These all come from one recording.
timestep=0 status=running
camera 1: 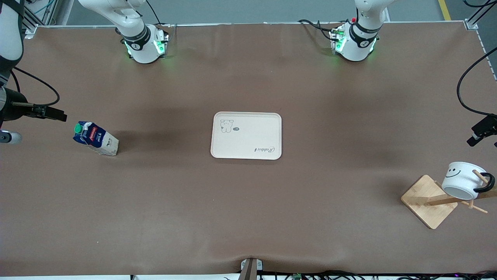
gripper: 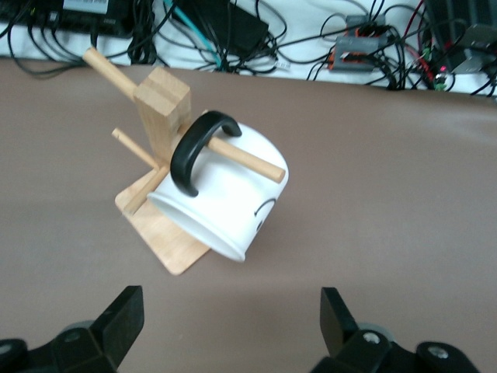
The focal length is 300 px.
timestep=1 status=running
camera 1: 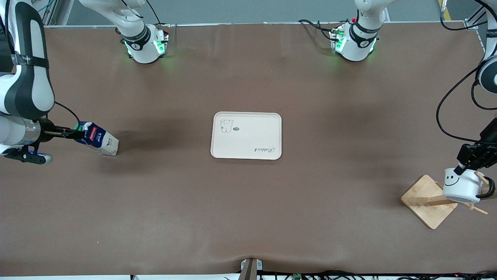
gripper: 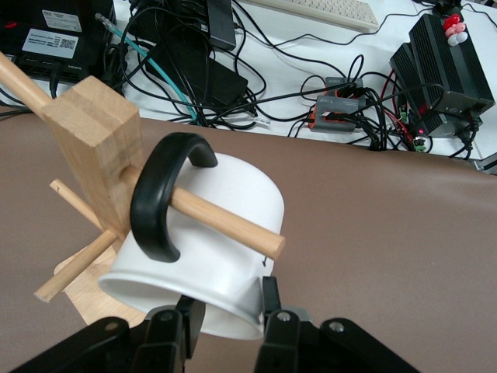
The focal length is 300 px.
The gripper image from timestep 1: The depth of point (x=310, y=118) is 0.62 meters.
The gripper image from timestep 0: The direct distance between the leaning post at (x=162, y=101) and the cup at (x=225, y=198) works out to 0.08 meters.
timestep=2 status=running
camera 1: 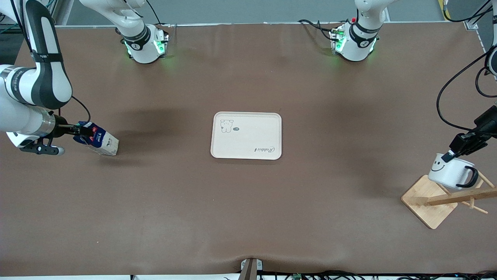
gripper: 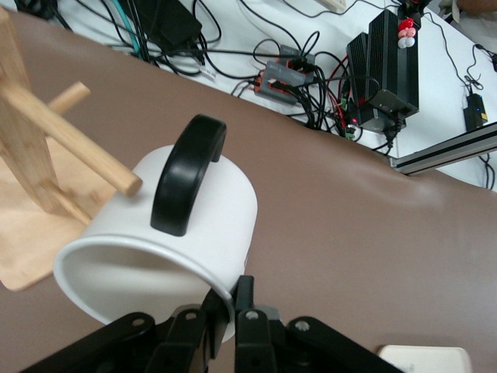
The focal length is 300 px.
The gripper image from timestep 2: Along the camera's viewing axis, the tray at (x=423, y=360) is 0.65 meters out.
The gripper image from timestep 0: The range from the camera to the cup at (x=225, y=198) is 0.22 meters.
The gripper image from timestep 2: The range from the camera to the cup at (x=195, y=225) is 0.14 meters.
